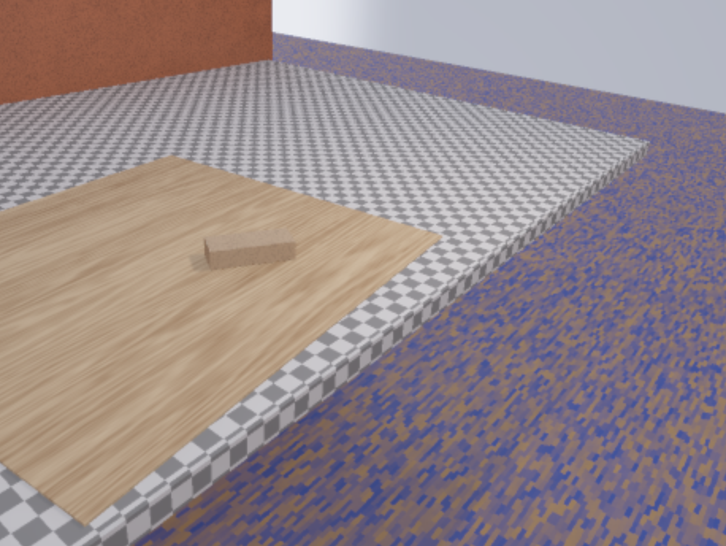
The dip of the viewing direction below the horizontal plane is 29 deg.
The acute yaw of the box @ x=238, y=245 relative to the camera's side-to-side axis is 22 deg.
